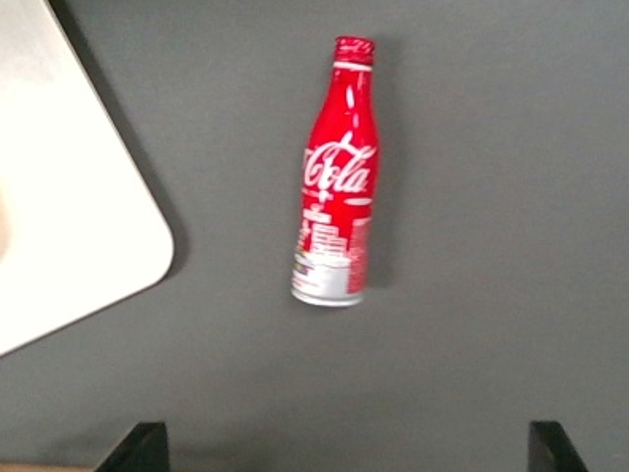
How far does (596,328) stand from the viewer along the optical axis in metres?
0.461

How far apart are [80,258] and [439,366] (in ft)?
0.984

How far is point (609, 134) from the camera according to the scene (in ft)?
1.410

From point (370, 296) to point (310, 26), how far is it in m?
0.210

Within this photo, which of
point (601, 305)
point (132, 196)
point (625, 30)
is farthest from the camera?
point (132, 196)

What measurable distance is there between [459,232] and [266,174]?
15.5 centimetres

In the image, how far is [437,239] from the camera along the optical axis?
1.528 ft

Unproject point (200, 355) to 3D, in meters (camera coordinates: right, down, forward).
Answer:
(-0.091, 0.097, 0.515)

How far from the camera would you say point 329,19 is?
17.49 inches

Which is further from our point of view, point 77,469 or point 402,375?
point 77,469

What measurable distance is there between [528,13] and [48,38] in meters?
0.356

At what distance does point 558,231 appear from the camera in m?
0.450

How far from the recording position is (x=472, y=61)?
43.5 centimetres

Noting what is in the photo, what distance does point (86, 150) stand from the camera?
0.491 metres

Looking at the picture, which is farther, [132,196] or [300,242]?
[132,196]

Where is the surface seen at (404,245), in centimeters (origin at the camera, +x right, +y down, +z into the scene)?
(7.0, 0.7, 47.1)

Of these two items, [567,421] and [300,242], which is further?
[567,421]

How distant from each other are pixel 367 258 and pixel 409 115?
0.375 ft

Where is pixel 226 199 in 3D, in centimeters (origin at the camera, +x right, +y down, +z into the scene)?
(-6.7, -2.9, 48.4)

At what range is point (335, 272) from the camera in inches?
17.01

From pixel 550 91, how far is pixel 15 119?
0.408m

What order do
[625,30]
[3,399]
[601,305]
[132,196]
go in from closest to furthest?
[625,30] < [601,305] < [132,196] < [3,399]

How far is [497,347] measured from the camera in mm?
476
